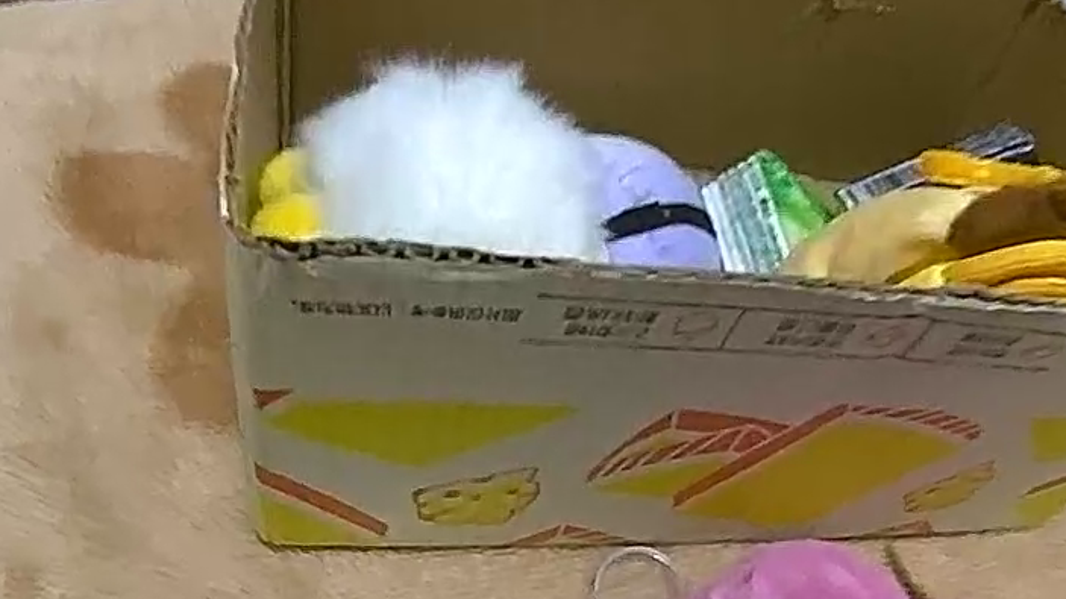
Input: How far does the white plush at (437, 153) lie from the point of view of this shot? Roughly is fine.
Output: Around 6 inches.
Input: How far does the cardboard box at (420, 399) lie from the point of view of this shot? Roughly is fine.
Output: Around 7 inches.
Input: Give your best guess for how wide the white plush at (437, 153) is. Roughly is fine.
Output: 2 inches
